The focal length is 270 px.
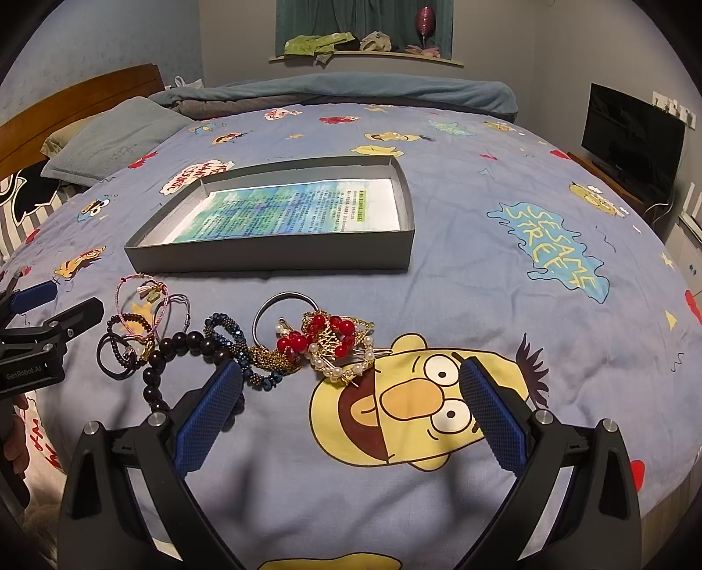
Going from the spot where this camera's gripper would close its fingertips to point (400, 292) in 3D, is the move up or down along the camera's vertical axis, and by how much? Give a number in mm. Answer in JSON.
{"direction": "up", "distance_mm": 33}

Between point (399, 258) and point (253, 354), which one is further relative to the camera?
point (399, 258)

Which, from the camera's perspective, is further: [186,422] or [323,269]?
[323,269]

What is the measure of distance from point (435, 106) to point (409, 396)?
3.994 ft

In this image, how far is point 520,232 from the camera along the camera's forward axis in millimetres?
255

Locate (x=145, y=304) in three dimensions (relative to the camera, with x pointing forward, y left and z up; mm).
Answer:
(206, 195, -17)

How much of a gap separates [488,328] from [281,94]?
4.150 ft

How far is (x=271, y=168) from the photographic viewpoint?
342 millimetres

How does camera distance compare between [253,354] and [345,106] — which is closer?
[253,354]

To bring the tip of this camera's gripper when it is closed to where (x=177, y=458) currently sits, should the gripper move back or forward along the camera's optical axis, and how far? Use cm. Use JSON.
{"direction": "back", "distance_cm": 7.7}

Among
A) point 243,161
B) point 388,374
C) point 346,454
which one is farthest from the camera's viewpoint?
point 243,161

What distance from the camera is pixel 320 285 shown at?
206 millimetres

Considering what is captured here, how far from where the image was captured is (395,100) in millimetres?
958

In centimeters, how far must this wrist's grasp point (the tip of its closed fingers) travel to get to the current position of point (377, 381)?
3.6

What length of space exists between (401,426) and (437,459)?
29 millimetres

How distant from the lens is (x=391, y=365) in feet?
0.527

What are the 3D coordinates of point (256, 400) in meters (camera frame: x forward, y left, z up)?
(0.151, 0.057, -0.070)

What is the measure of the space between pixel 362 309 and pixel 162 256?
0.644 feet

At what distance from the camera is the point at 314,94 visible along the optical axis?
97.8 centimetres

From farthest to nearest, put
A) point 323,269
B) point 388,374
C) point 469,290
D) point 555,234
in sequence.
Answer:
point 555,234 → point 323,269 → point 469,290 → point 388,374

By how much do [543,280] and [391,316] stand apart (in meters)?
0.157

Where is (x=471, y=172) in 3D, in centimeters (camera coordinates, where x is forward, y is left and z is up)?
(38.0, -20.2, 18.9)

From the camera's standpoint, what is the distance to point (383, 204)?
0.957ft

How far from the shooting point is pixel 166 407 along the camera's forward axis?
0.146m

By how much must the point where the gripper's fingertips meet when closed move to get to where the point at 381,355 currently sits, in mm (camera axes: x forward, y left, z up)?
(36, -20, -6)

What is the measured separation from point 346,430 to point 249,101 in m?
1.329

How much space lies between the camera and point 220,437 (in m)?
0.135
